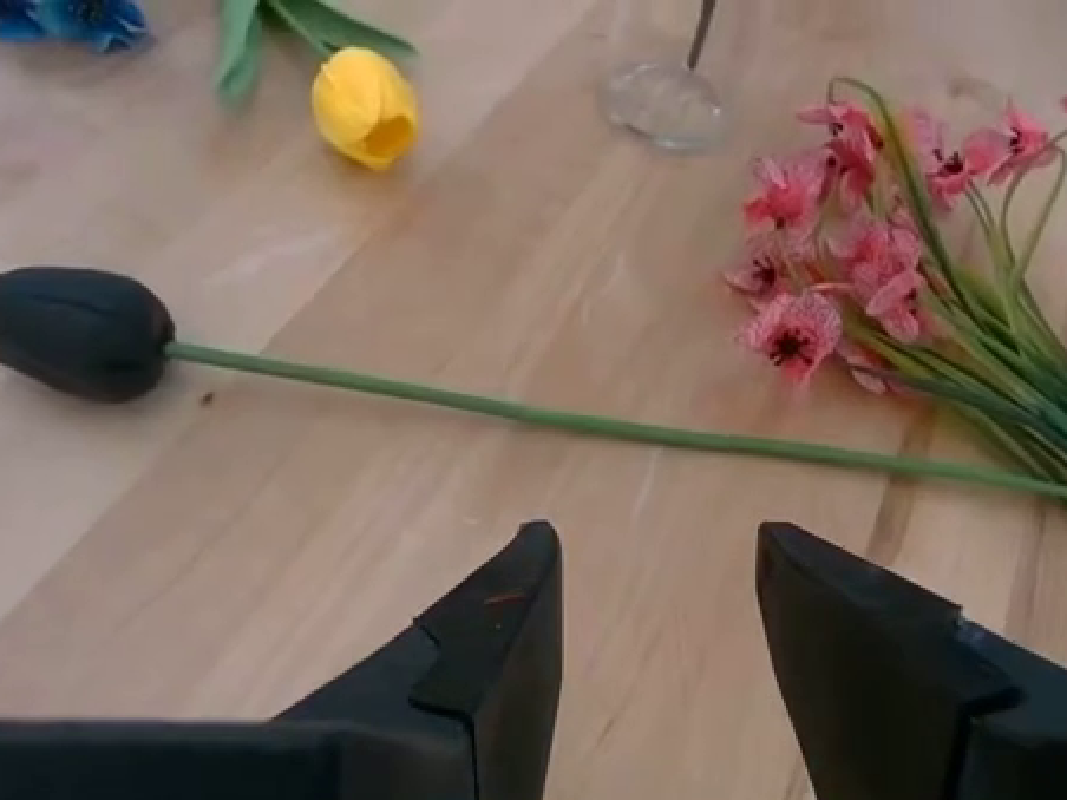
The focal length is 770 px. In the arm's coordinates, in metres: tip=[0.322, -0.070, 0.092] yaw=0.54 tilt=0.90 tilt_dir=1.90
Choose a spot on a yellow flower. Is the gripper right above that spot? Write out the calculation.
Yellow flower: at (359, 90)
Going straight down, the gripper lands at: (523, 702)
Error right in the picture ≈ -0.066 m
Error up in the picture ≈ 0.178 m
Picture right, in the arm's axes = (cos(yaw), sin(yaw)) = (cos(0.54), sin(0.54)) = (0.858, 0.514)
Picture up, in the arm's axes = (-sin(yaw), cos(yaw)) = (-0.514, 0.858)
Move = error right × picture right + error up × picture up = -0.066 × (0.858, 0.514) + 0.178 × (-0.514, 0.858) = (-0.148, 0.119) m
Goal = tip + move = (0.322, -0.070) + (-0.148, 0.119) = (0.174, 0.049) m
Distance to move = √((-0.148)² + 0.119²) = 0.190 m
Lined up (within 0.02 m)? 0.190 ≥ 0.02, so no
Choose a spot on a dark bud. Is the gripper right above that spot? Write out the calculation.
Dark bud: at (76, 326)
Going straight down, the gripper lands at: (523, 702)
Error right in the picture ≈ -0.122 m
Error up in the picture ≈ 0.081 m
Picture right, in the arm's axes = (cos(yaw), sin(yaw)) = (cos(0.54), sin(0.54)) = (0.858, 0.514)
Picture up, in the arm's axes = (-sin(yaw), cos(yaw)) = (-0.514, 0.858)
Move = error right × picture right + error up × picture up = -0.122 × (0.858, 0.514) + 0.081 × (-0.514, 0.858) = (-0.146, 0.007) m
Goal = tip + move = (0.322, -0.070) + (-0.146, 0.007) = (0.176, -0.063) m
Distance to move = √((-0.146)² + 0.007²) = 0.146 m
Lined up (within 0.02 m)? 0.146 ≥ 0.02, so no
